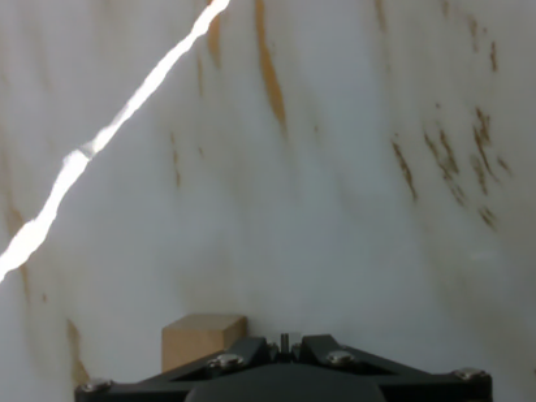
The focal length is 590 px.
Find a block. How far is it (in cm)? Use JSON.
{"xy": [202, 335], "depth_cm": 24.6}
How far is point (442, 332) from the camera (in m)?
0.264
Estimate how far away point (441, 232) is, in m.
0.267
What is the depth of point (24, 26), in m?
0.325
